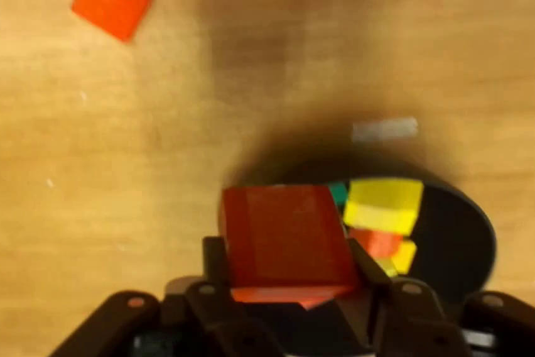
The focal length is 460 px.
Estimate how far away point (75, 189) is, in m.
0.32
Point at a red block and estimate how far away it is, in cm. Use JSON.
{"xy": [290, 258], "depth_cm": 14.9}
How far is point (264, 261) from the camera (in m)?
0.15
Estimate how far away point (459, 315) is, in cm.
12.0
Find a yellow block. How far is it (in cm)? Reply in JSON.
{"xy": [382, 208], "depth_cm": 27.1}
